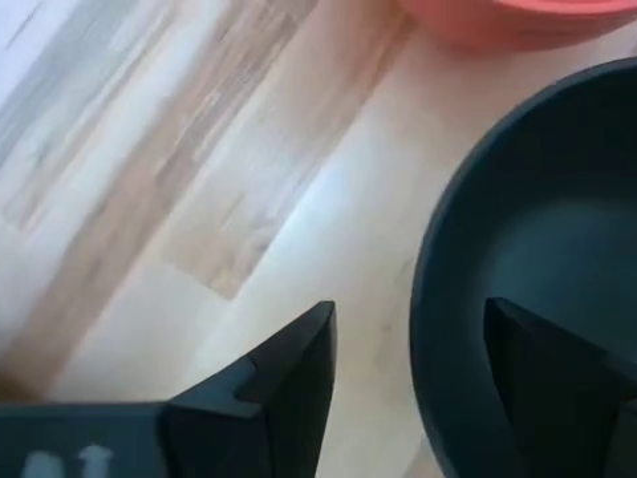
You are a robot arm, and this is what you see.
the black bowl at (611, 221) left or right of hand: Right
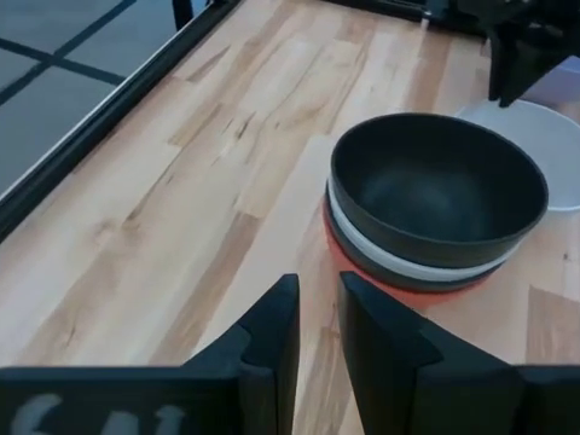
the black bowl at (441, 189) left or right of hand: Right
